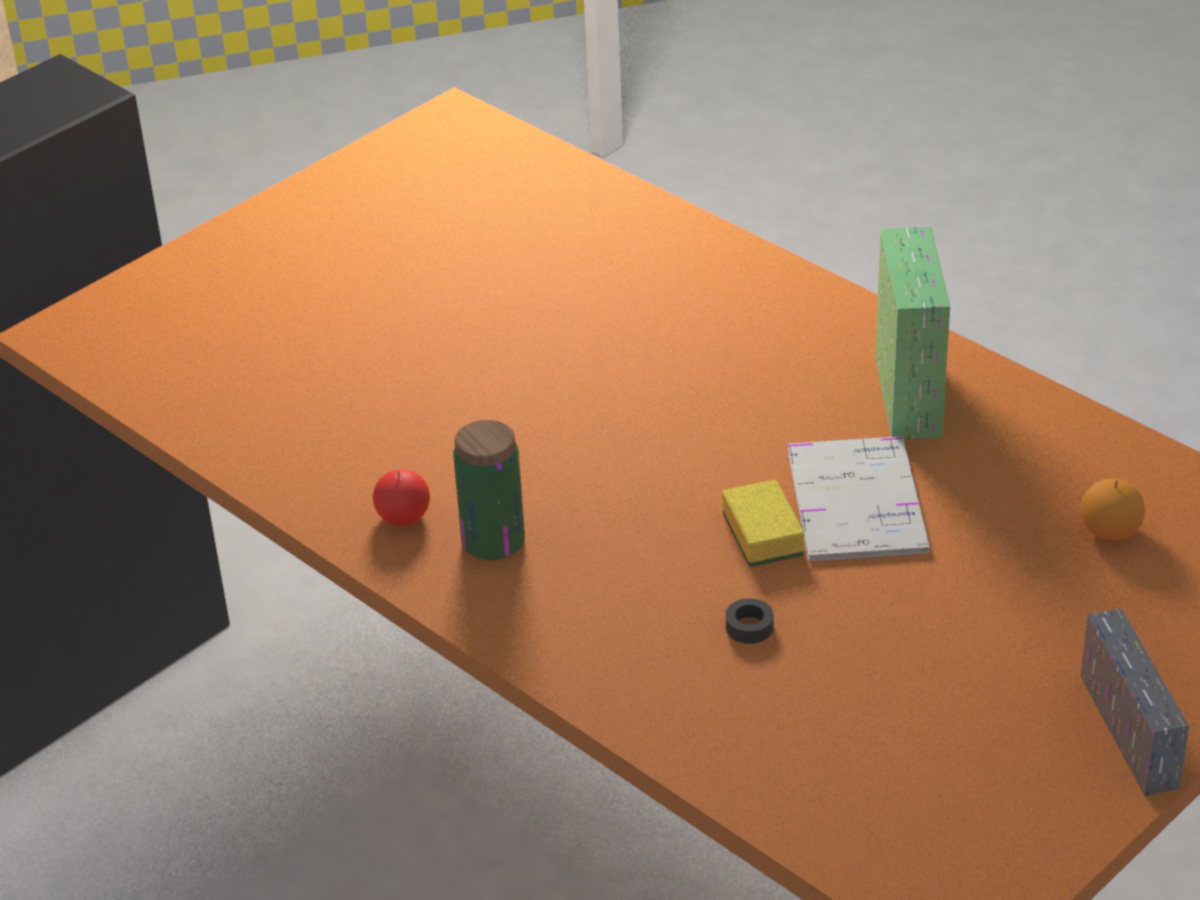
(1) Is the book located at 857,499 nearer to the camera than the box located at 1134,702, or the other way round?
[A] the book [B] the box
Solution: B
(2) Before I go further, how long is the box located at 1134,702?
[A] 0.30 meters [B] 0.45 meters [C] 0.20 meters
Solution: C
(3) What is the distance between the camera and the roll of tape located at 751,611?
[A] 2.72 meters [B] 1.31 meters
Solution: A
